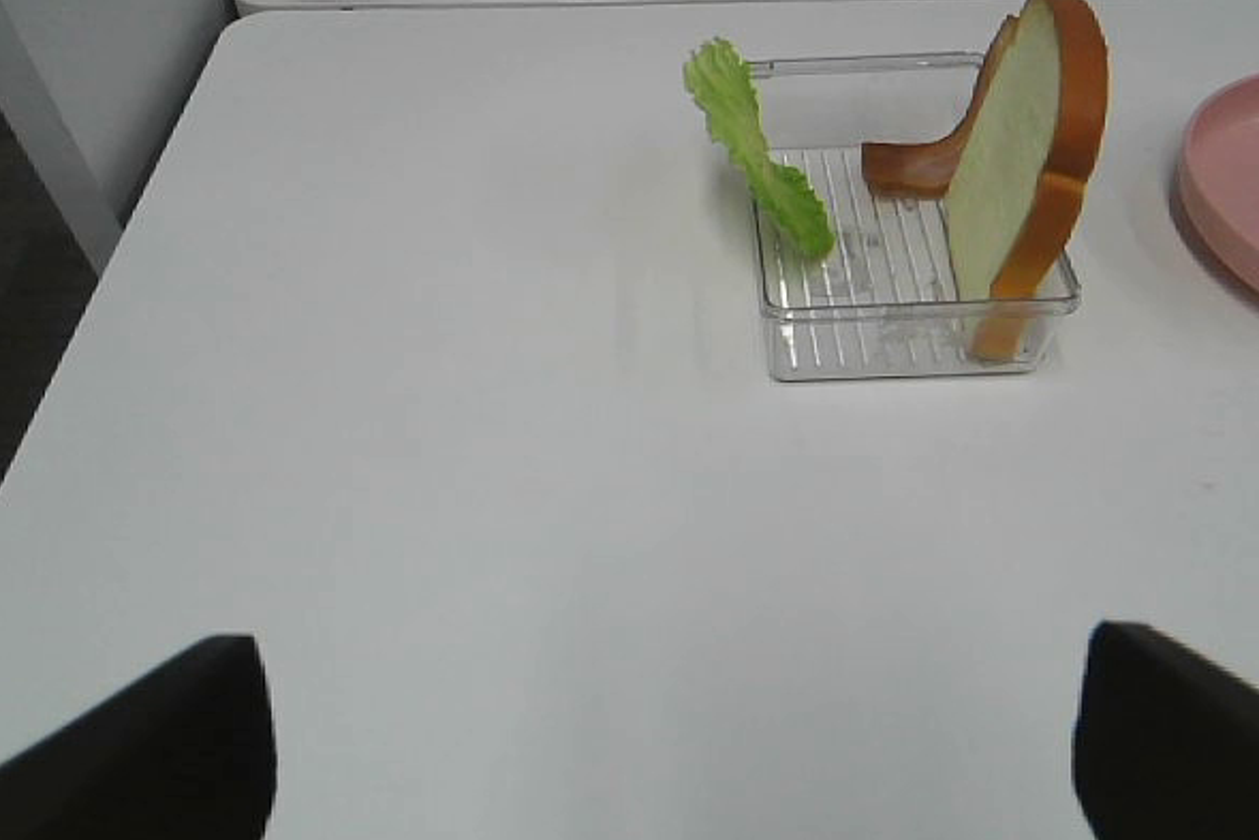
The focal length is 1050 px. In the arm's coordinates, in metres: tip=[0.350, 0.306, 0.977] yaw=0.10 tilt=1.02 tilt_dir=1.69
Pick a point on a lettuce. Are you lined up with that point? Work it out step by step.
Lettuce: at (717, 78)
Going straight down, the gripper lands: below the picture
Error right in the picture ≈ 0.020 m
Error up in the picture ≈ 0.393 m
Picture right, in the arm's axes = (cos(yaw), sin(yaw)) = (cos(0.10), sin(0.10)) = (0.995, 0.100)
Picture up, in the arm's axes = (-sin(yaw), cos(yaw)) = (-0.100, 0.995)
Move = error right × picture right + error up × picture up = 0.020 × (0.995, 0.100) + 0.393 × (-0.100, 0.995) = (-0.019, 0.393) m
Goal = tip + move = (0.350, 0.306) + (-0.019, 0.393) = (0.331, 0.699) m
Distance to move = √((-0.019)² + 0.393²) = 0.393 m
Lined up (within 0.02 m)? 0.393 ≥ 0.02, so no
